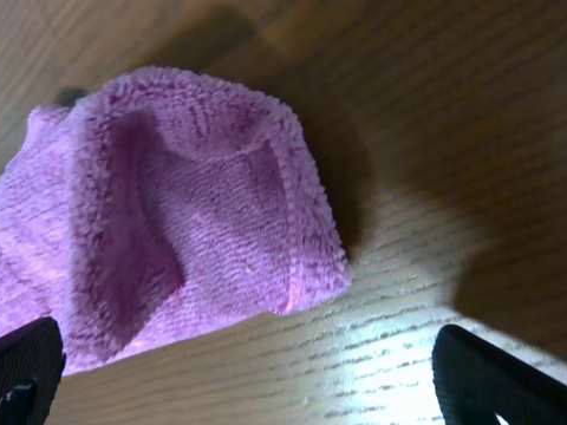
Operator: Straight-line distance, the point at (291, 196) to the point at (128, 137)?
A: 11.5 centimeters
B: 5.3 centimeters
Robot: B: 5.3 centimeters
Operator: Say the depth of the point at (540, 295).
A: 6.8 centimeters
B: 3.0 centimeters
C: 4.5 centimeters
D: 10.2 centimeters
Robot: D: 10.2 centimeters
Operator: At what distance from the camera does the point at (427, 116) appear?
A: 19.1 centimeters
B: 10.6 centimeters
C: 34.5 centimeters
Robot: B: 10.6 centimeters
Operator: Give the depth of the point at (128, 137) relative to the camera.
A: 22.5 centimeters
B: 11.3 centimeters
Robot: B: 11.3 centimeters
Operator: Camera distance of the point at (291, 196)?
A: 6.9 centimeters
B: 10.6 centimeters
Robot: B: 10.6 centimeters
